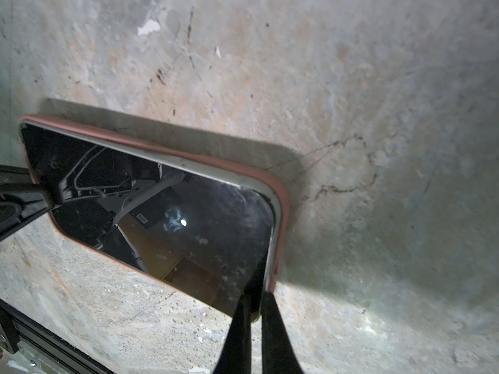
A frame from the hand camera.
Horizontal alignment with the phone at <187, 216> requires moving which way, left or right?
left

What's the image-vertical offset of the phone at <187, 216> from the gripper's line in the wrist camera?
up by 3.1 cm

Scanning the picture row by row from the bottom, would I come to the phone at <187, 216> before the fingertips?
no

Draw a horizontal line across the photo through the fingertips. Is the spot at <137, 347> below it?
yes

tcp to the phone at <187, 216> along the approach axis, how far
1.9 cm

